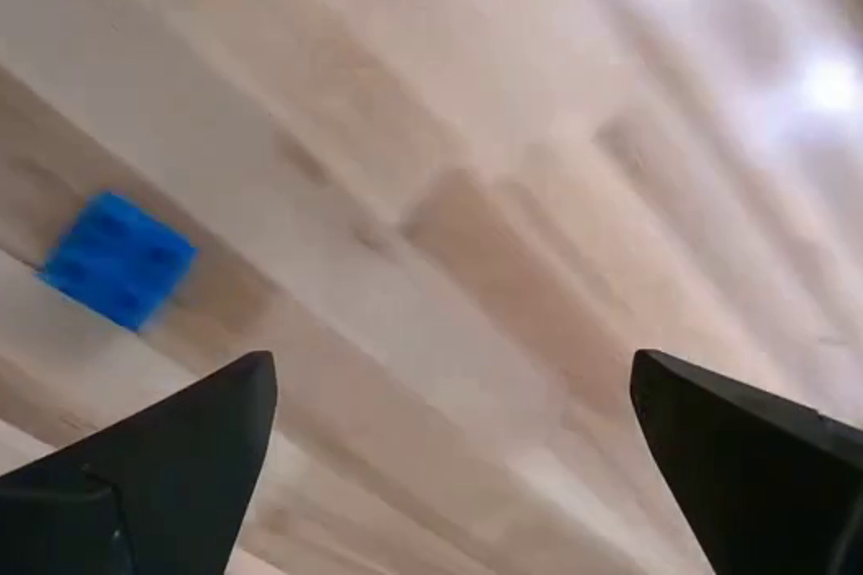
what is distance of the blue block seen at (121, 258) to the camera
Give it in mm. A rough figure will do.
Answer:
approx. 157 mm
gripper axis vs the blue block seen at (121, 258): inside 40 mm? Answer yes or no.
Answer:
no
